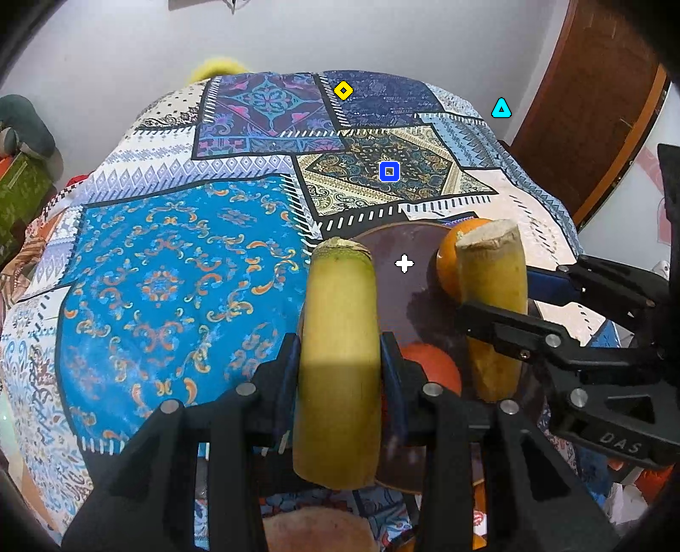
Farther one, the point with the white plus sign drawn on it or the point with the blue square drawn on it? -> the point with the blue square drawn on it
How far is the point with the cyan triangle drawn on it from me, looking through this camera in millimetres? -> 1384mm
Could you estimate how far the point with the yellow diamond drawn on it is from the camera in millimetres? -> 386mm
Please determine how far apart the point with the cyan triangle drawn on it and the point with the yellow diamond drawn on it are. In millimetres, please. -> 1810mm
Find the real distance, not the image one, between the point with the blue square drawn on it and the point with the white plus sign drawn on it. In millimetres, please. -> 164mm
